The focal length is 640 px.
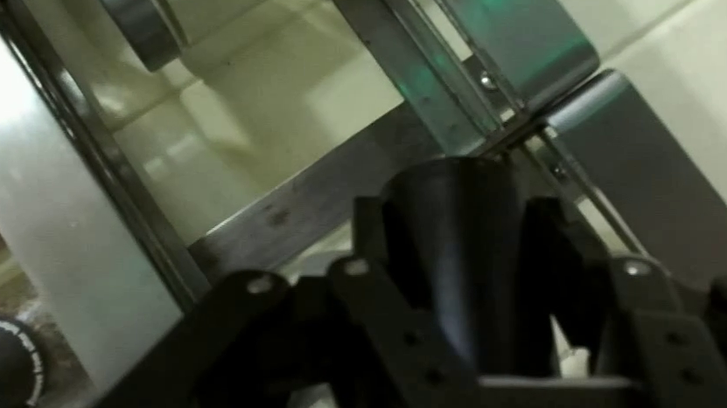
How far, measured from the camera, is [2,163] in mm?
148

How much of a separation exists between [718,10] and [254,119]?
195 mm

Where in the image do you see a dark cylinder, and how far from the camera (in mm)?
(464, 272), 143 mm

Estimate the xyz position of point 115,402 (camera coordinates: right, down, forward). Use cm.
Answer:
(-3.4, 2.7, 8.9)

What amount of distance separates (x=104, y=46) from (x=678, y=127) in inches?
8.94

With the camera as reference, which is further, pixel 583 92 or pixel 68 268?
pixel 583 92

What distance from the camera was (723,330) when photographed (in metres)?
0.120

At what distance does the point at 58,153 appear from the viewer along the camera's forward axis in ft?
0.493

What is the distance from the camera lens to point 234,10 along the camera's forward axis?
0.212 m

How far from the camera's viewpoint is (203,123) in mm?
241

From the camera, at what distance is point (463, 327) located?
0.453 feet

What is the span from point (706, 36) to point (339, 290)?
0.222m

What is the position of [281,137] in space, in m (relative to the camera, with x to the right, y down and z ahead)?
(-0.032, -0.026, 0.243)

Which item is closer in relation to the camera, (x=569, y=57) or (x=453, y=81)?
(x=569, y=57)

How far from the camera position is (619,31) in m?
0.262

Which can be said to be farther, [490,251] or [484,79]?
[484,79]

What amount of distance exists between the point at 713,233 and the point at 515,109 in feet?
0.186

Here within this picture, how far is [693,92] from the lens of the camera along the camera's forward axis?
0.261 metres
